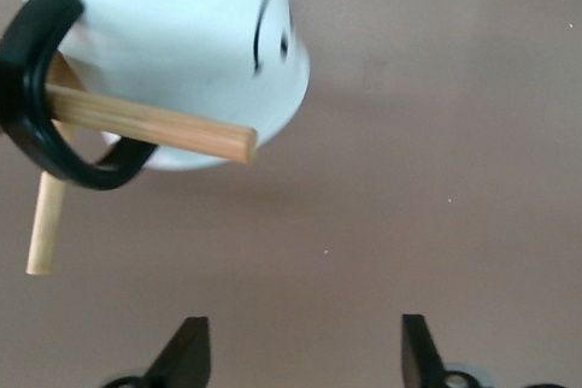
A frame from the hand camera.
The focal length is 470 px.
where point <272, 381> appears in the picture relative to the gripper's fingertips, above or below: below
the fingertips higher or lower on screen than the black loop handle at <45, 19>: lower
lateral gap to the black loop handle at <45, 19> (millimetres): left by 68
